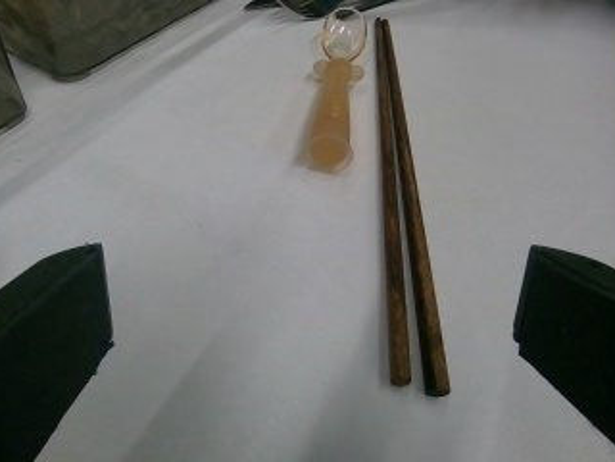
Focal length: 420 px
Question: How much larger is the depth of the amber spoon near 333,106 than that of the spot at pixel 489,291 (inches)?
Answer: Depth difference is 1.3 inches.

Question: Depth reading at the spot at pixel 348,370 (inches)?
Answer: It's about 5.3 inches away.

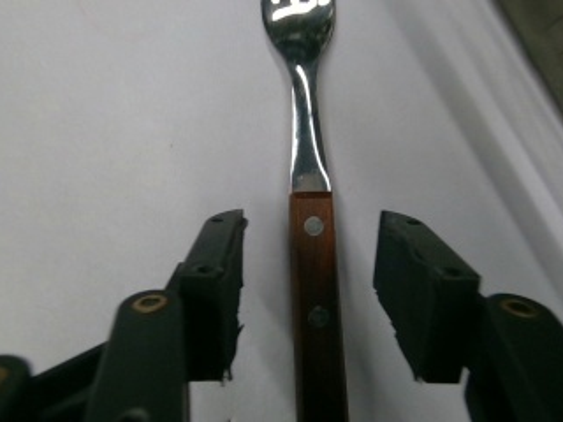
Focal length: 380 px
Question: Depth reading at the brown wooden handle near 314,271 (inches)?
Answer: It's about 4.5 inches away.

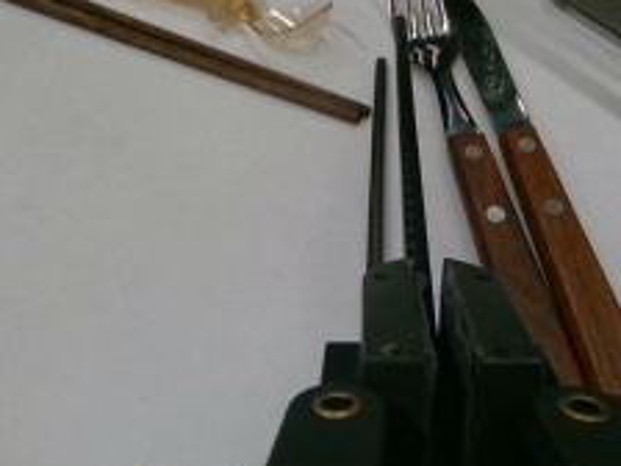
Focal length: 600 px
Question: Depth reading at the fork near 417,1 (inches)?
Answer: It's about 10.2 inches away.

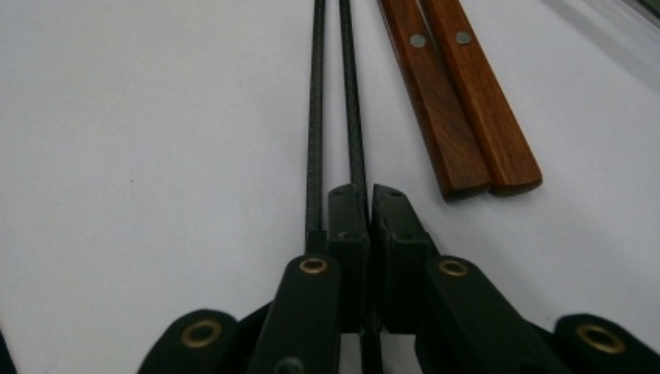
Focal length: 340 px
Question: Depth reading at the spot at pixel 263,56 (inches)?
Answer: It's about 5.3 inches away.

